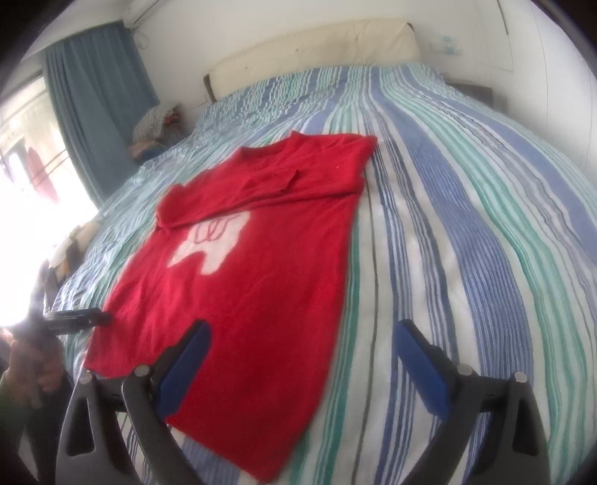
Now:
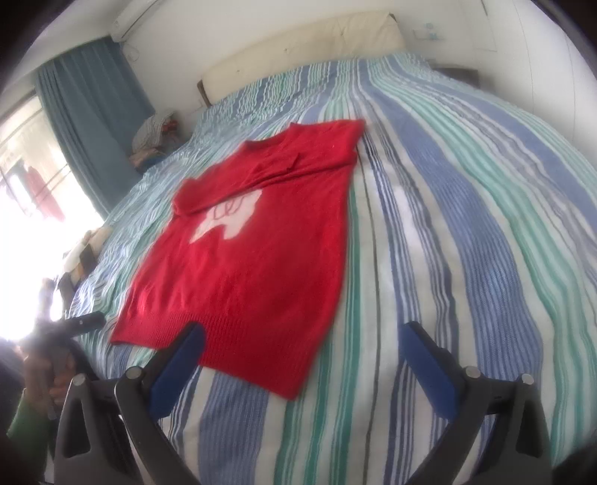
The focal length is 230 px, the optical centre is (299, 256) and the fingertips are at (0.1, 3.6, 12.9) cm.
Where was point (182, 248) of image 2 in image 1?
[158, 272]
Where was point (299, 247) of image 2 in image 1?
[284, 306]
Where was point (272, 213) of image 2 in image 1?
[257, 249]
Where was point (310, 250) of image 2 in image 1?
[298, 309]
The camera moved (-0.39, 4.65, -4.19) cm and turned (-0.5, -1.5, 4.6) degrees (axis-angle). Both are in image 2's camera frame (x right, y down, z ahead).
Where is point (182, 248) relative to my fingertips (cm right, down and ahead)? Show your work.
Same point in image 1: (158, 272)
Lens distortion: too large to triangulate
Depth ≈ 32.0 cm
Right of the camera ≈ -18.1 cm
Down from the camera ≈ -1.2 cm
Offset = (right, down, depth) - fingertips = (-18.1, -1.2, 32.0) - (0.1, 3.6, 12.9) = (-18.2, -4.8, 19.1) cm
Is that point where the fingertips would close? no
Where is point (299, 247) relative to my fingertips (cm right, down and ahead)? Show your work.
Same point in image 1: (284, 306)
Lens distortion: small
With the camera's turn undone = (284, 306) rotated by (0.5, 1.5, -4.6) degrees = (294, 305)
Disparity in y = 305 - 247 = 58 px
Pixels from centre = 305 - 256 = 49 px
Depth = (focal length × move down - pixels from centre × move ahead) / disparity = (230 × 4.65 - 49 × (-4.19)) / 58 = (1069.5 - (-205.31)) / 58 = 1274.81 / 58 = 22.0 cm
Right of the camera = (x - centre x) × depth / focal length = (299 - 299) × 22.0 / 230 = 0.0 cm
Down from the camera = (y - centre y) × depth / focal length = (247 - 256) × 22.0 / 230 = -0.9 cm
Offset = (right, down, depth) - fingertips = (0.0, -0.9, 22.0) - (0.1, 3.6, 12.9) = (-0.1, -4.5, 9.1) cm
Is that point where the fingertips would close? no
